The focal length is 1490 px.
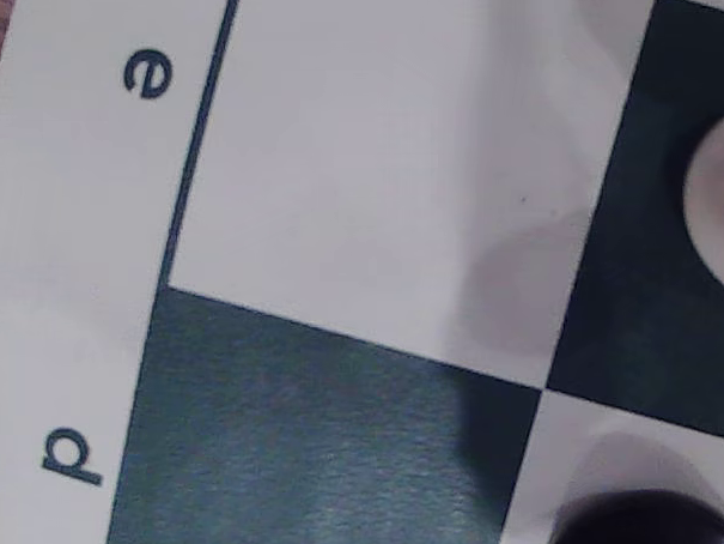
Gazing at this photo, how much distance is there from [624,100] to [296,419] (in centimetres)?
4.2

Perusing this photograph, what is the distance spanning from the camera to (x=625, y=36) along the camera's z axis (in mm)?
127

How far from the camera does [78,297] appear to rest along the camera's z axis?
0.138m

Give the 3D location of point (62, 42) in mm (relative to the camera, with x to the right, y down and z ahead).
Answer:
(-29, -22, 135)

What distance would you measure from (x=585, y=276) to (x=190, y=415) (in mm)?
39

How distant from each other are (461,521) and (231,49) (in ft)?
0.159

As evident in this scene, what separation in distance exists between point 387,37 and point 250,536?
0.048m

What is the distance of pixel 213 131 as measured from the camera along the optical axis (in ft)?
0.439

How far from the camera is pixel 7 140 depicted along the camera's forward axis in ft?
0.450

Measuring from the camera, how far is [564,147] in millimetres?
129

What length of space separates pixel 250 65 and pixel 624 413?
0.046 meters

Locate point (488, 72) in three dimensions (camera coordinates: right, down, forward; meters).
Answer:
(0.011, -0.018, 0.129)

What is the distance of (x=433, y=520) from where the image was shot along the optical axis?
0.444 feet

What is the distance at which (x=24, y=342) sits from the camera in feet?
0.458

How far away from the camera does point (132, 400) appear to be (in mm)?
138

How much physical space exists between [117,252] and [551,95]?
0.139ft

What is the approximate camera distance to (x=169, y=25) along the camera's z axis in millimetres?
133

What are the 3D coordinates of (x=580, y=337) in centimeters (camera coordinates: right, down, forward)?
(1.9, 0.6, 13.1)
